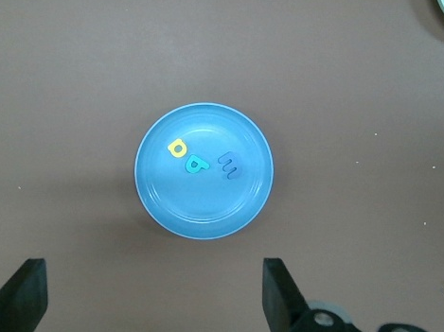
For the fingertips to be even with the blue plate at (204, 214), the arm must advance 37 centimeters.
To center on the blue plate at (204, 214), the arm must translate right.
